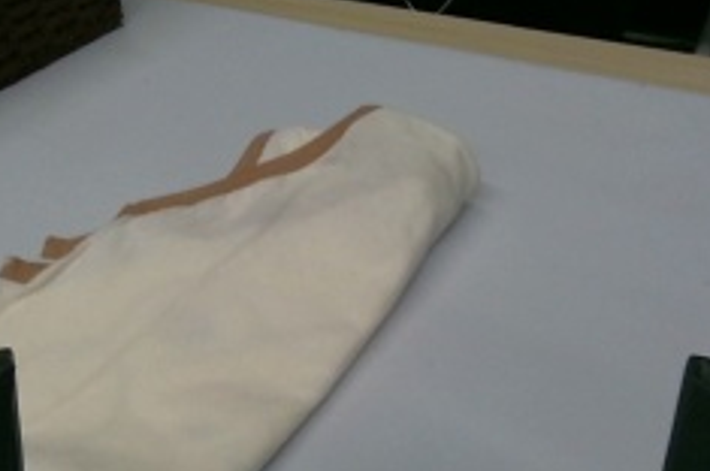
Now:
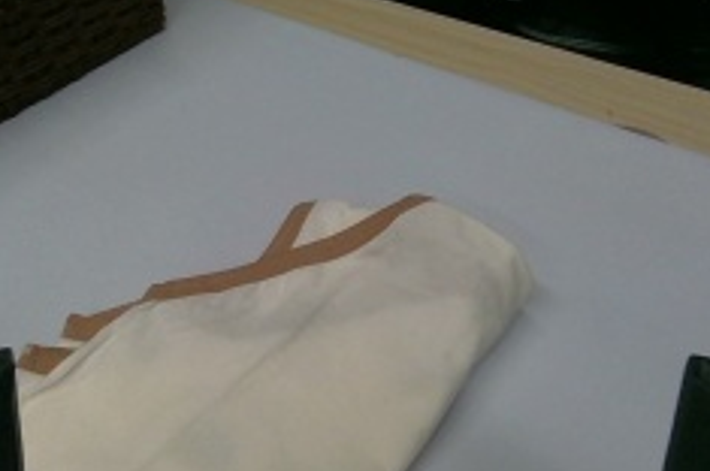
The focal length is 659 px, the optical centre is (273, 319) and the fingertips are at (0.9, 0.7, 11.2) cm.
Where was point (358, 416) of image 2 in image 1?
[328, 286]
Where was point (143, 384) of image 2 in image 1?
[122, 282]
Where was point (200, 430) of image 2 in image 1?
[179, 312]
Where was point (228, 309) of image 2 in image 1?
[199, 217]
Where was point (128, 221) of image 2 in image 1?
[97, 168]
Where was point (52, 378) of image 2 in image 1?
[34, 285]
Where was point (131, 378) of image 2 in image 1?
[110, 279]
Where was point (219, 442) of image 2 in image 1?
[197, 319]
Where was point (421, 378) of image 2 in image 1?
[384, 249]
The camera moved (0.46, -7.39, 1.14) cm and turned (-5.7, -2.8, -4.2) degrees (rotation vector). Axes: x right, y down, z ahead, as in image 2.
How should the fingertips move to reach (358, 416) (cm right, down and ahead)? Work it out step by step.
In image 1: (328, 286)
Lens distortion: small
Without the rotation = (328, 286) rotated by (5.7, 2.8, 4.2) degrees = (366, 225)
Disparity in y = 225 - 416 = -191 px
Pixels from centre = 225 - 319 = -94 px
Depth = (focal length * move down - pixels from centre * move ahead) / disparity = (659 * (-7.39) - (-94) * 1.14) / (-191) = (-4870.01 - (-107.16)) / (-191) = -4762.85 / (-191) = 24.9 cm
Right of the camera = (x - centre x) * depth / focal length = (358 - 273) * 24.9 / 659 = 3.2 cm
Down from the camera = (y - centre y) * depth / focal length = (416 - 319) * 24.9 / 659 = 3.7 cm
From the fingertips = (right, down, depth) - fingertips = (3.2, 3.7, 24.9) - (0.9, 0.7, 11.2) = (2.3, 3.0, 13.7) cm
Would the fingertips close on that exact spot? no
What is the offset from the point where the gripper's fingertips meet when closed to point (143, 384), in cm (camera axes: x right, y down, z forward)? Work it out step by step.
In image 1: (122, 282)
Lens distortion: small
Without the rotation = (122, 282) rotated by (5.7, 2.8, 4.2) degrees = (160, 207)
Disparity in y = 207 - 384 = -177 px
Pixels from centre = 207 - 319 = -112 px
Depth = (focal length * move down - pixels from centre * move ahead) / disparity = (659 * (-7.39) - (-112) * 1.14) / (-177) = (-4870.01 - (-127.68)) / (-177) = -4742.33 / (-177) = 26.8 cm
Right of the camera = (x - centre x) * depth / focal length = (143 - 273) * 26.8 / 659 = -5.3 cm
Down from the camera = (y - centre y) * depth / focal length = (384 - 319) * 26.8 / 659 = 2.6 cm
From the fingertips = (right, down, depth) - fingertips = (-5.3, 2.6, 26.8) - (0.9, 0.7, 11.2) = (-6.2, 1.9, 15.6) cm
Would the fingertips close on that exact spot? no
